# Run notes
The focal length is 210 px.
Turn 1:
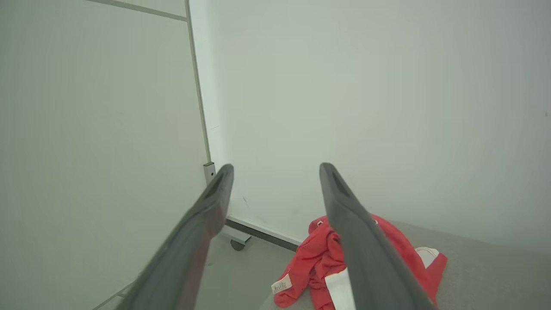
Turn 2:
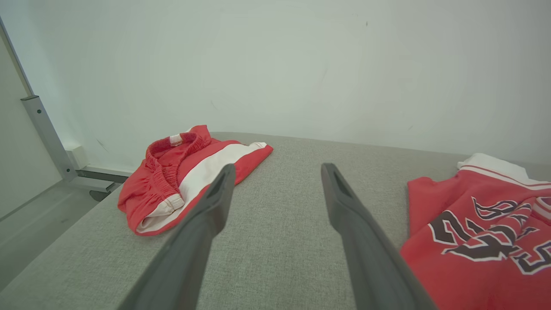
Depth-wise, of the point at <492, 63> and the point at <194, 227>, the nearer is the point at <194, 227>.
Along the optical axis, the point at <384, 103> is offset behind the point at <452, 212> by 0.321 m.
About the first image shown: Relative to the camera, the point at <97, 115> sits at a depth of 0.512 m.
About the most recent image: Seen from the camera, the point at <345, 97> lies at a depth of 0.562 m.
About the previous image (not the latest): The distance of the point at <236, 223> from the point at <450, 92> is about 0.876 m.
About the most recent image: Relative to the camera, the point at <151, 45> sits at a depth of 0.561 m.
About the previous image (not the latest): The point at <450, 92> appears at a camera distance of 0.472 m.
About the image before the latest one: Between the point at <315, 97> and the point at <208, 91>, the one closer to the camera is the point at <315, 97>.
